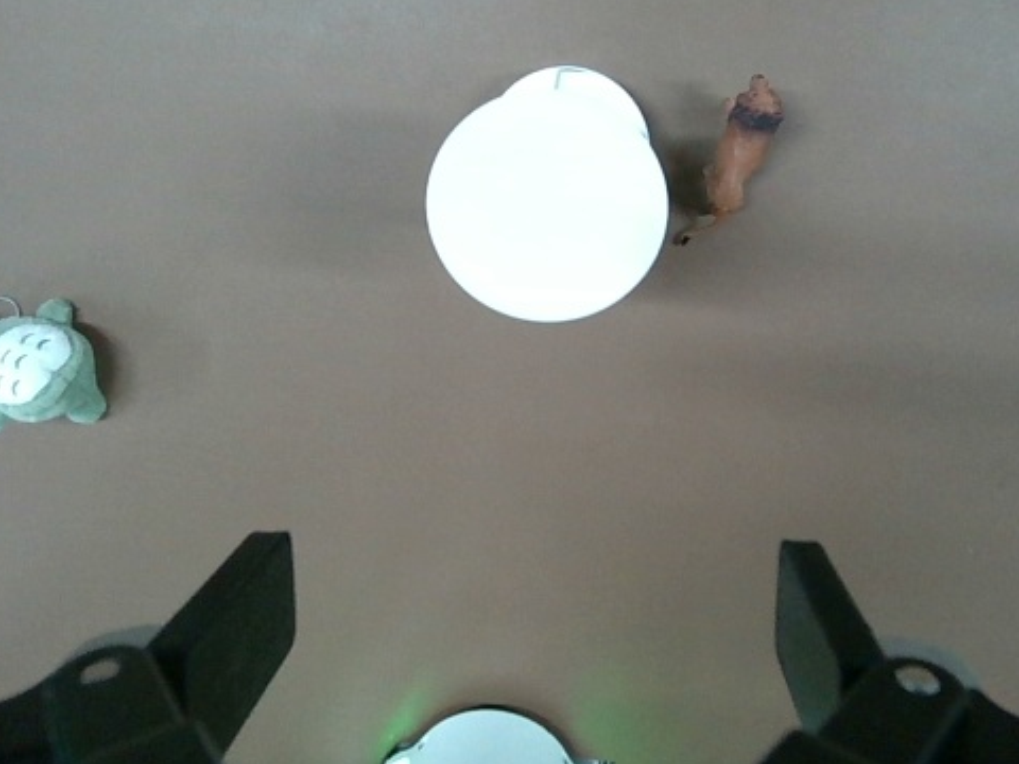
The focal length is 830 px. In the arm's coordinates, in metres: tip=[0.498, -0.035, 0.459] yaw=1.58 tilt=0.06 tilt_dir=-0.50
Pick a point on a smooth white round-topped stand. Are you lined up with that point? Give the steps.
Smooth white round-topped stand: pixel (546, 187)
Spot straight below the gripper: (594, 269)
Offset right in the picture ≈ -0.015 m
Offset up in the picture ≈ 0.070 m
Picture right, in the arm's axes = (cos(yaw), sin(yaw)) = (cos(1.58), sin(1.58)) = (-0.009, 1.000)
Picture up, in the arm's axes = (-sin(yaw), cos(yaw)) = (-1.000, -0.009)
Move = offset right × picture right + offset up × picture up = -0.015 × (-0.009, 1.000) + 0.070 × (-1.000, -0.009) = (-0.070, -0.016) m
New position = tip + move = (0.498, -0.035) + (-0.070, -0.016) = (0.428, -0.051) m
Distance to move = √((-0.070)² + (-0.016)²) = 0.072 m
Lined up (within 0.02 m)? 0.072 ≥ 0.02, so no
